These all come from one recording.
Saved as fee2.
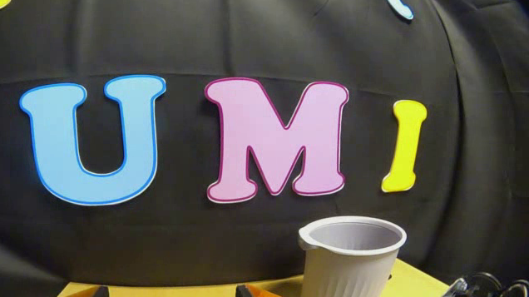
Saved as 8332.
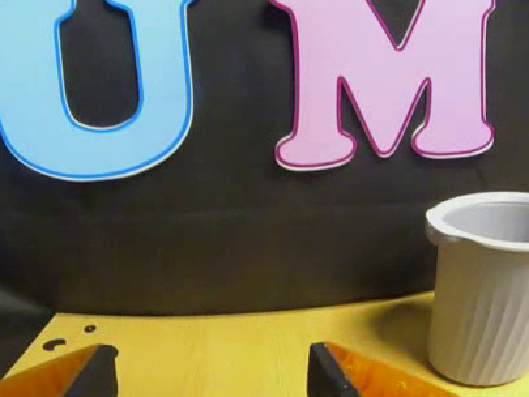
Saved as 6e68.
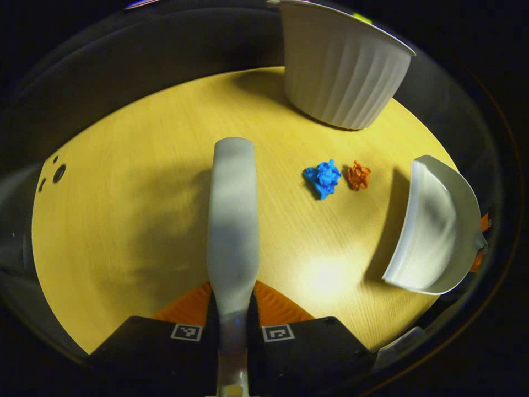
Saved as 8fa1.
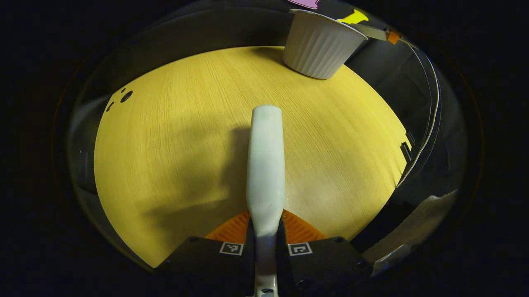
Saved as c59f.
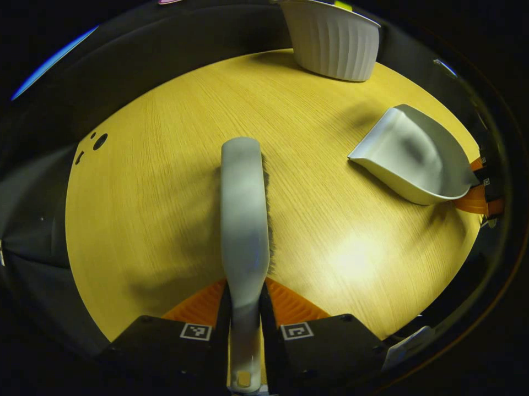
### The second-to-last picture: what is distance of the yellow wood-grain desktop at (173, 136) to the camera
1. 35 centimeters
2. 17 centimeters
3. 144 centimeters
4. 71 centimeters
2

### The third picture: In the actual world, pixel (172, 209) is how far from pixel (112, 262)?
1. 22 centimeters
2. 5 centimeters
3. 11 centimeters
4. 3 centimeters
3

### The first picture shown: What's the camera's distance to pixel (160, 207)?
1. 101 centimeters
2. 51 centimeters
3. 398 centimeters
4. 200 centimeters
2

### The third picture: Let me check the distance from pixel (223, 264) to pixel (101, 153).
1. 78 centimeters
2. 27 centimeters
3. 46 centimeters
2

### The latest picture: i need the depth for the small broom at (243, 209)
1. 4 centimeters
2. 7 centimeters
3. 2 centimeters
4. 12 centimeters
4

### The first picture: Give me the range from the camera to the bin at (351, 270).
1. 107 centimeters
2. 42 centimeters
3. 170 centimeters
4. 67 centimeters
2

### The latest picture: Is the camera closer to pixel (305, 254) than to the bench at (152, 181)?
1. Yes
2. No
1

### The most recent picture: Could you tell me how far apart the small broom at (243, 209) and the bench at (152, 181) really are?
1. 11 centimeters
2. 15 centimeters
2

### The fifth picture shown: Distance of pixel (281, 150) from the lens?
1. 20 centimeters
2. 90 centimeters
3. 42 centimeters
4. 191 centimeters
1

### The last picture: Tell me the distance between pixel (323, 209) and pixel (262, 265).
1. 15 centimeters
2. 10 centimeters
2

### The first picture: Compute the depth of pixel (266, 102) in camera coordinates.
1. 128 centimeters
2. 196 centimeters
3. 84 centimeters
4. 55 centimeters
4

